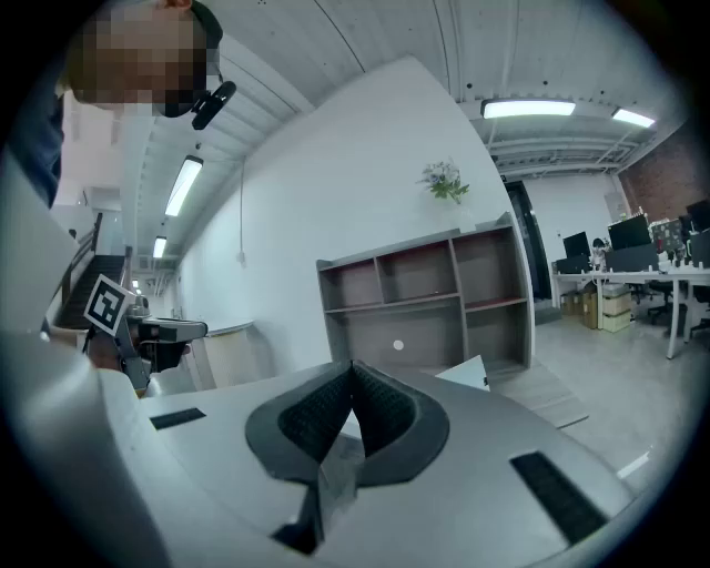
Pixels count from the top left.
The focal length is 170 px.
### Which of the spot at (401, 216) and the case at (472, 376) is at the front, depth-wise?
Should be the case at (472, 376).

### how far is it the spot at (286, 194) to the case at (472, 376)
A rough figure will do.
My estimate is 149 cm.

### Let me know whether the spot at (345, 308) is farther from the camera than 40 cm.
Yes

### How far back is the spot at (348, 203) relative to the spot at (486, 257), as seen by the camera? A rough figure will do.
It's 31 cm farther away.

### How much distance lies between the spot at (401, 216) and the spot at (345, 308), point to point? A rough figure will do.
Straight line: 52 cm.

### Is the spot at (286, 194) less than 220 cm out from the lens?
Yes

